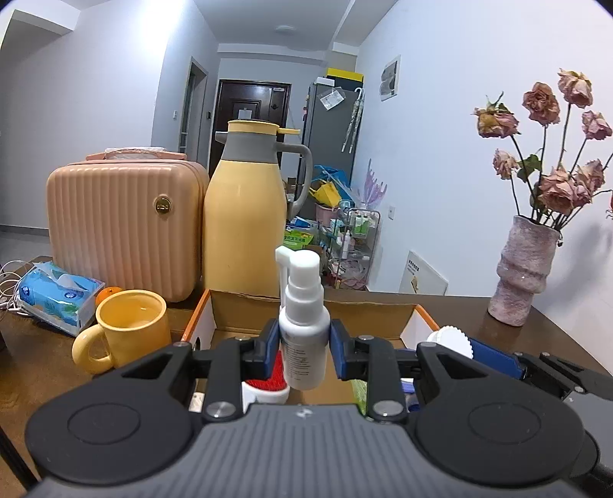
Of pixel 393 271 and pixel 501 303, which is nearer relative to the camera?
pixel 501 303

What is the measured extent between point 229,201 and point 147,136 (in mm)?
2446

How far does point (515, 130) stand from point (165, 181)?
0.536m

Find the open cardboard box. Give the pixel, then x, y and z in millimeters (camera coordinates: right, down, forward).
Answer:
[255,312], at (-73, 83, 413)

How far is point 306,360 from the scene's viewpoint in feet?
0.448

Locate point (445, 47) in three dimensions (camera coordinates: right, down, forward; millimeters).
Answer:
(762, -1132, 1110)

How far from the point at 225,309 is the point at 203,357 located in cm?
32.5

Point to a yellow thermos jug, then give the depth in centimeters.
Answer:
(245, 214), 41.4 centimeters

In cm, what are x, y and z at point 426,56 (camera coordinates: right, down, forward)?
(74.1, -122.7, 132.9)

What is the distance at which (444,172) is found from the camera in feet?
4.083

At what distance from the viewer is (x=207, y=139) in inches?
164.25

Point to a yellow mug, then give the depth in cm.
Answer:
[127,333], 26.7 cm

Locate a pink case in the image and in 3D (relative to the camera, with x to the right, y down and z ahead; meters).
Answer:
(122, 222), at (-0.287, -0.053, 0.383)

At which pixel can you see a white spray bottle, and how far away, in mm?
(304,329), 129 mm

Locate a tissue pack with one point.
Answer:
(57,299)

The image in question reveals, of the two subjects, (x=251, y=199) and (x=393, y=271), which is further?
(x=393, y=271)

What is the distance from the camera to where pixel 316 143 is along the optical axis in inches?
111.13

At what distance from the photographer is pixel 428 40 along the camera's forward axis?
128.0cm

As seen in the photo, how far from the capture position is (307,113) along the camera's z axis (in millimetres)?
2743

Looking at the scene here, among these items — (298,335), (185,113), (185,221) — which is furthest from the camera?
(185,113)

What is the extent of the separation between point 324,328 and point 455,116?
141.0 cm

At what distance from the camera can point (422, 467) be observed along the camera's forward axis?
39 mm

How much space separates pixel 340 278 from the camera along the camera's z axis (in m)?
2.215
